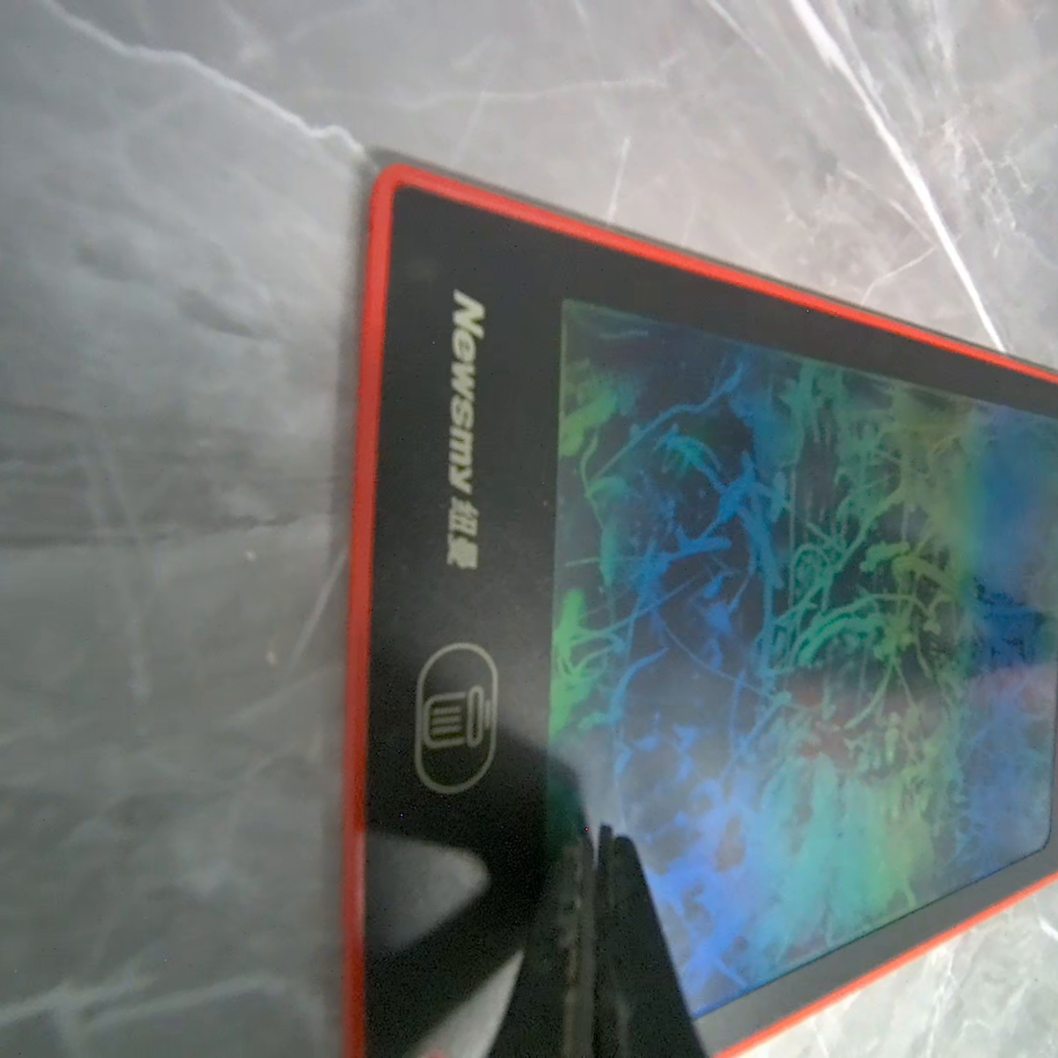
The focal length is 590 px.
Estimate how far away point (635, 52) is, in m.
0.10
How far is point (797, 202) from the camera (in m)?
0.12
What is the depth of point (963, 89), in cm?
14.6
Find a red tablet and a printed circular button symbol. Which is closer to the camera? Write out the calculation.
Red tablet: pixel (731, 516), depth ≈ 10.9 cm
Printed circular button symbol: pixel (460, 674), depth ≈ 8.5 cm
Depths: 8.5 < 10.9
Closer: printed circular button symbol
